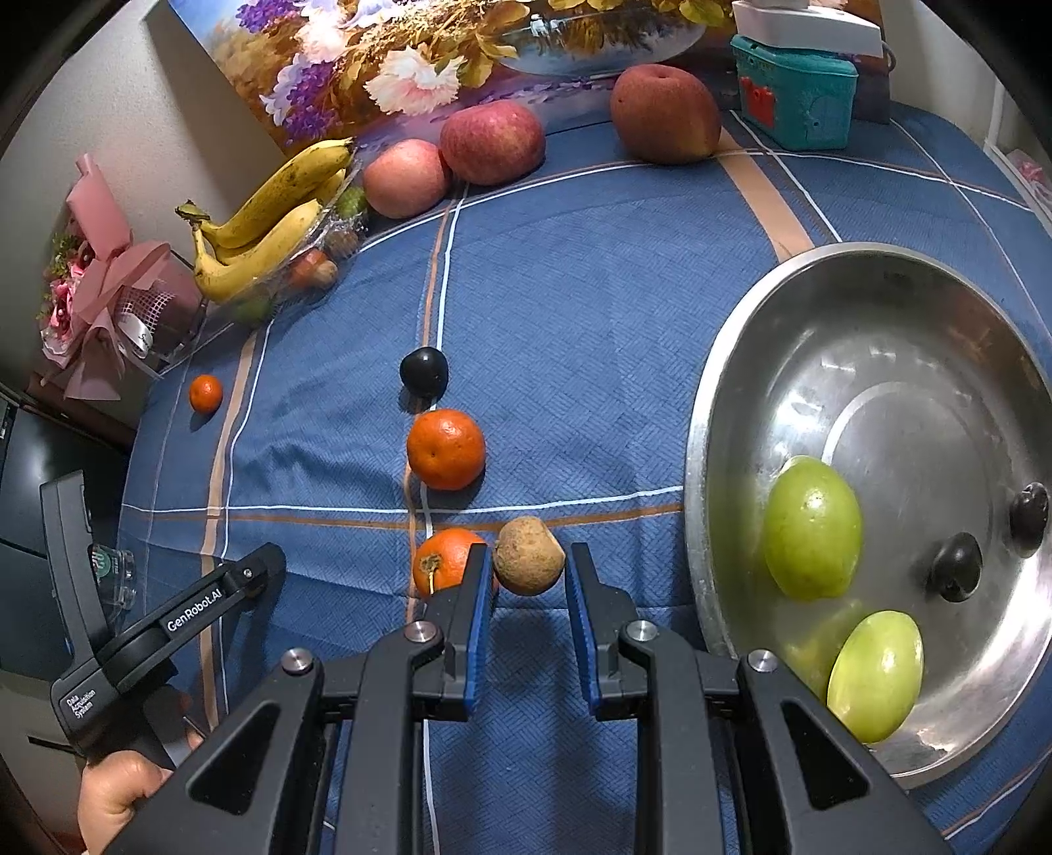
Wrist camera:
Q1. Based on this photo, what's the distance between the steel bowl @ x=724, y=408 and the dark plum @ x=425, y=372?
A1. My estimate is 143 mm.

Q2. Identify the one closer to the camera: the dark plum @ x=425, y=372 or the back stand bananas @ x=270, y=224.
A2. The dark plum is the nearer one.

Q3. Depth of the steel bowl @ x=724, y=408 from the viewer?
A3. Depth: 132 mm.

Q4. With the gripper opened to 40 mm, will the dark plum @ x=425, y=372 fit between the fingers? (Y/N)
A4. Y

